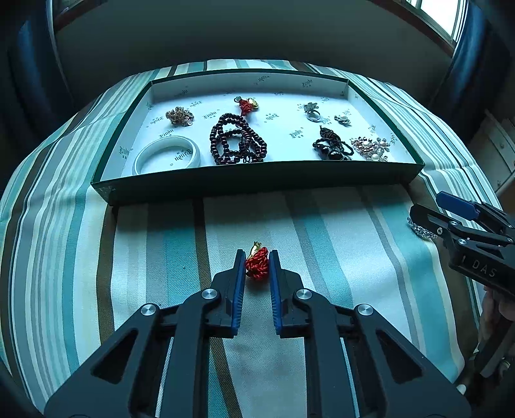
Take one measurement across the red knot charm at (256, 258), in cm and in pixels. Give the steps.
True size ≈ 2.7 cm
Opposite edges: (256, 281), (257, 241)
Size in the image = √((257 - 256)² + (281 - 241)²) = 40 px
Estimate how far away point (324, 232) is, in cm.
14.9
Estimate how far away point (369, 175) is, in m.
0.163
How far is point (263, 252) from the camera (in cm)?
12.5
